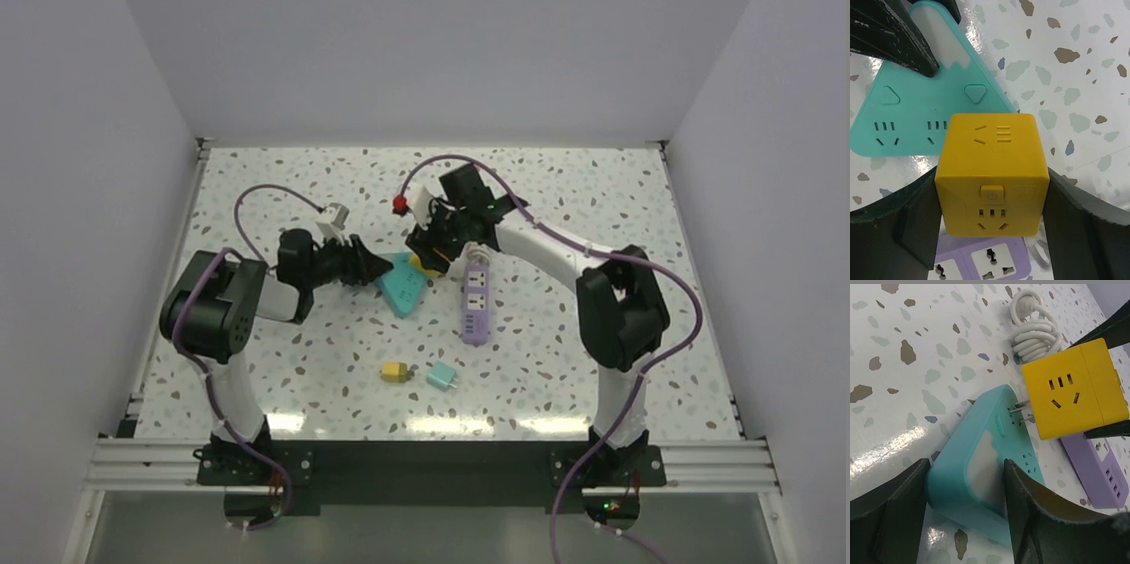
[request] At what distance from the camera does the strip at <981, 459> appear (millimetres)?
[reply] 131
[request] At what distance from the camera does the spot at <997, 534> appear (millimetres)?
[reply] 147
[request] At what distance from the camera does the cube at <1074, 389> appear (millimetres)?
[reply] 158
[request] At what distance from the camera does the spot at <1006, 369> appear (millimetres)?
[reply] 276
